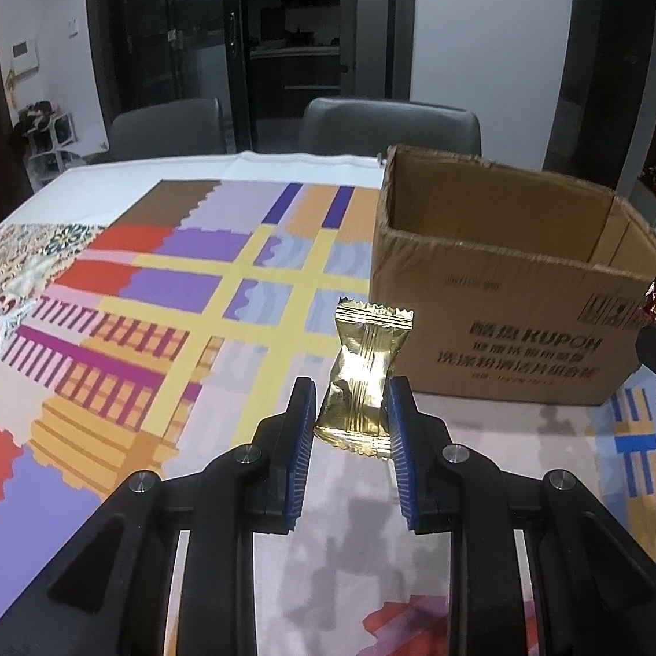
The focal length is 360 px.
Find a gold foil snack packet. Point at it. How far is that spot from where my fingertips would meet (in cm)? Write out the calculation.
Where the fingertips would meet: at (349, 390), depth: about 13.1 cm
Gold foil snack packet: at (363, 375), depth: about 11.8 cm
Forward = object depth - fingertip depth = 11.8 - 13.1 = -1.3 cm
Right of the fingertips: about 0.5 cm
Down from the fingertips: about -0.8 cm
Total distance = sqrt(forward^2 + right^2 + down^2) = sqrt((-1.3)^2 + 0.5^2 + (-0.8)^2) = 1.6 cm
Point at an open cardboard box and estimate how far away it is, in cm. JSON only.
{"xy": [516, 303], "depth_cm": 19.8}
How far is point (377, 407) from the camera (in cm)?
11.3
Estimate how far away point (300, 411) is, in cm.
9.5
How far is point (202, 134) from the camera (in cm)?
75.8
